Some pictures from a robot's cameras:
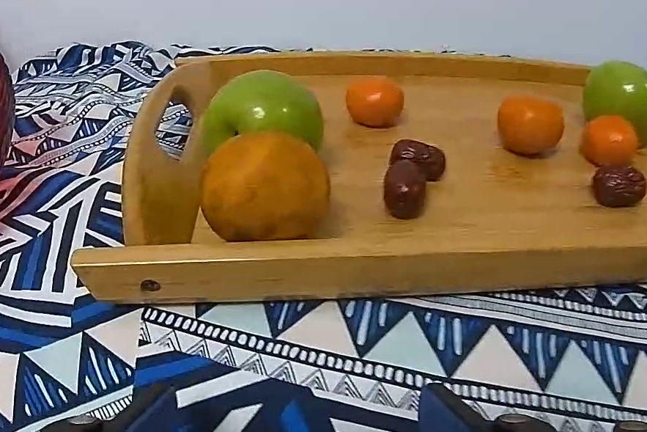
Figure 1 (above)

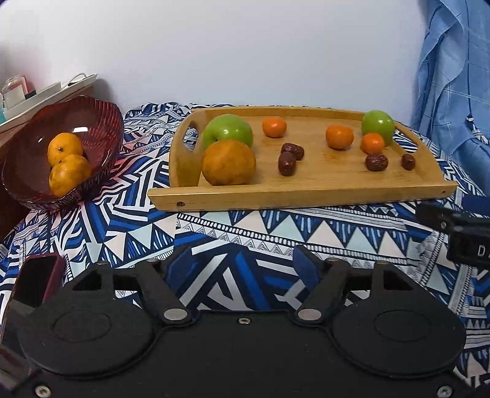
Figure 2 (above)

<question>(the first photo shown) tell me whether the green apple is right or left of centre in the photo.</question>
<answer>Right.</answer>
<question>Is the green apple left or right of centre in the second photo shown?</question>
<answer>Right.</answer>
